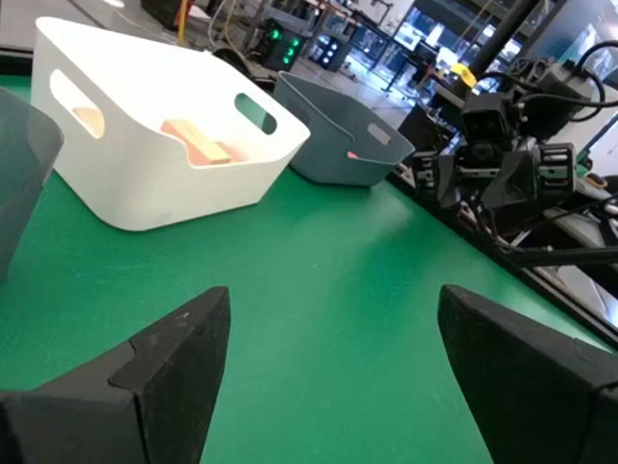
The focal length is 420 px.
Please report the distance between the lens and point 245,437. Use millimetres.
206 mm
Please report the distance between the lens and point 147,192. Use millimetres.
262 mm
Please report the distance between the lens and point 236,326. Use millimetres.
261 mm
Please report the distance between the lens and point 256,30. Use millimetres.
4277 mm
